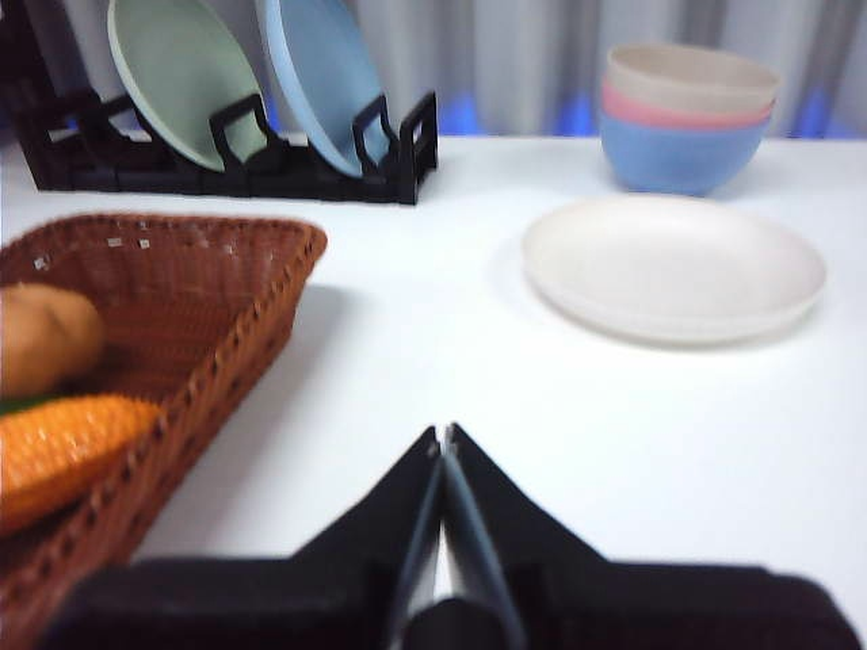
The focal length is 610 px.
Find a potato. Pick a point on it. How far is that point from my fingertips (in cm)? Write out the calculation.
Where the fingertips would meet: pixel (449, 469), depth ≈ 12.3 cm
Potato: pixel (41, 335), depth ≈ 30.2 cm
Ahead = object depth - fingertip depth = 30.2 - 12.3 = 17.9 cm
Right of the fingertips ≈ -19.9 cm
Down from the fingertips ≈ -2.4 cm
Straight-line distance = √(ahead² + right² + down²) = √(17.9² + (-19.9)² + (-2.4)²) = 26.9 cm
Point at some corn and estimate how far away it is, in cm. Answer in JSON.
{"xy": [61, 448], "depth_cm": 25.3}
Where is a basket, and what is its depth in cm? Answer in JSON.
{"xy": [259, 320], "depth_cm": 30.9}
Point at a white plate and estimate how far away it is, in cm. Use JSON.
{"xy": [673, 264], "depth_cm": 47.0}
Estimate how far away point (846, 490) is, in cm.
28.8
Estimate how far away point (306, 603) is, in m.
0.053
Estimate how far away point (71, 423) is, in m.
0.261
